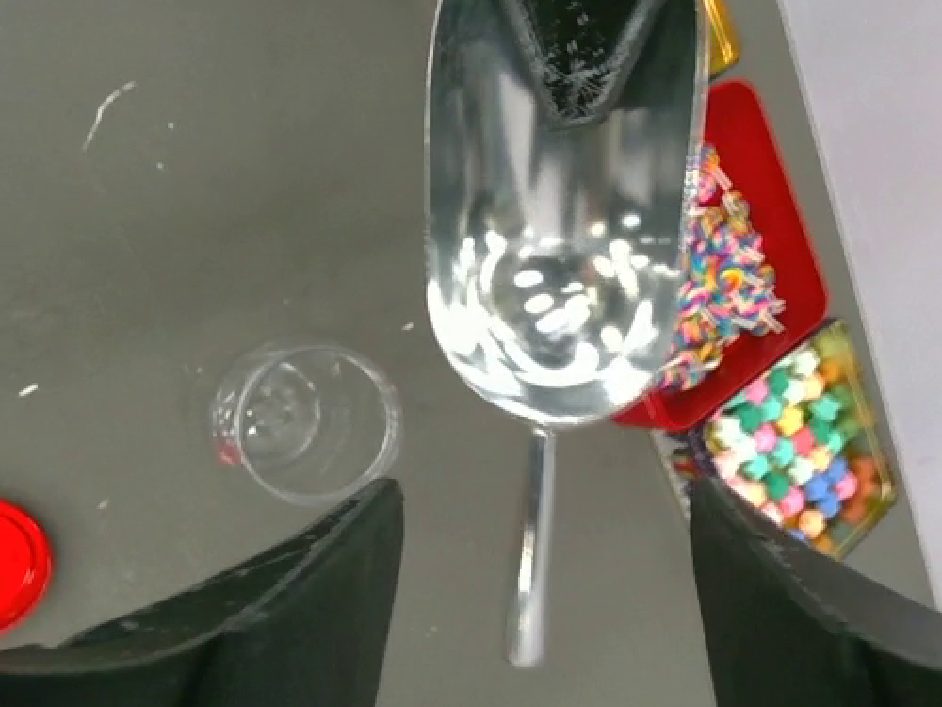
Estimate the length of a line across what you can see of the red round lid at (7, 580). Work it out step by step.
True span ≈ 5.7 cm
Endpoints: (7, 502), (7, 630)
Span in pixels = 630 - 502 = 128 px
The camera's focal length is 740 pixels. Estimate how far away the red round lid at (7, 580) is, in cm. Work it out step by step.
Distance = focal length × true span / span in pixels = 740 × 5.7 / 128 = 33.0 cm
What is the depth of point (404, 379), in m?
0.433
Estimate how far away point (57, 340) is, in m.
0.341
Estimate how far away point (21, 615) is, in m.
0.327
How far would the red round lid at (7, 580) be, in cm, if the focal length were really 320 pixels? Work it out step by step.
Distance = focal length × true span / span in pixels = 320 × 5.7 / 128 = 14.2 cm
